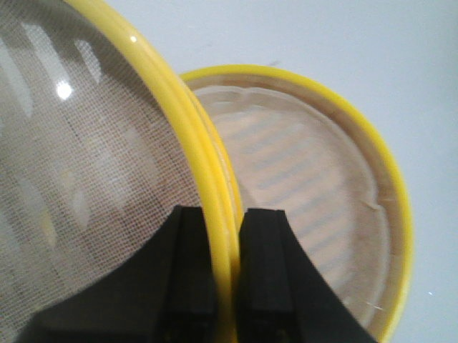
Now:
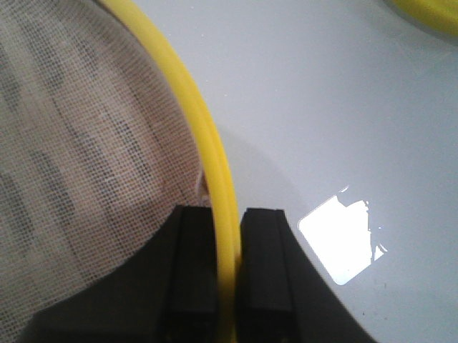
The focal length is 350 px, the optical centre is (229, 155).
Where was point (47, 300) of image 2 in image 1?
hidden
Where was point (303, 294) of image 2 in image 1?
on the gripper
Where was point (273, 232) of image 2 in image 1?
on the gripper
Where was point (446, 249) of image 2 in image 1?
out of view
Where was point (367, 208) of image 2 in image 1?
out of view
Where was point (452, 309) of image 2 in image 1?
out of view
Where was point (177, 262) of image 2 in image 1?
on the gripper
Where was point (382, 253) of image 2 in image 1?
out of view
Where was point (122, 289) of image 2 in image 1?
on the gripper
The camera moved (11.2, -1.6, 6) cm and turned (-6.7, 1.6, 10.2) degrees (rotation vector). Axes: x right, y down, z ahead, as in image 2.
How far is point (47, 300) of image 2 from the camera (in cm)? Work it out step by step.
In image 1: hidden, so can't triangulate
Depth by eye ≈ 13.9 cm
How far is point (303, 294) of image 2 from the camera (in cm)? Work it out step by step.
In image 1: it moves with the camera, so can't triangulate
Depth by eye ≈ 7.7 cm
